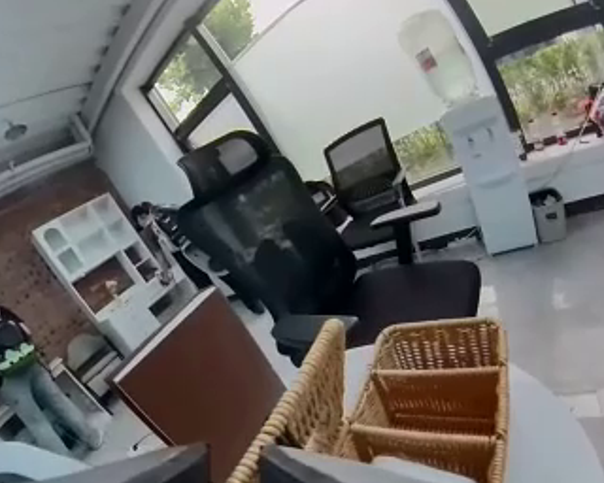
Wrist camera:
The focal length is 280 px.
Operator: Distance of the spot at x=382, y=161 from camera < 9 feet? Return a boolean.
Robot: true
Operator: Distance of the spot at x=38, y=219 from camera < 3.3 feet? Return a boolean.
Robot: false
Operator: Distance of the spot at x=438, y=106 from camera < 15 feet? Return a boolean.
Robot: true
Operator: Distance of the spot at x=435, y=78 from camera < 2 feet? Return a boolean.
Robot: false
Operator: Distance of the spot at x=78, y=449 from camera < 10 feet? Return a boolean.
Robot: true
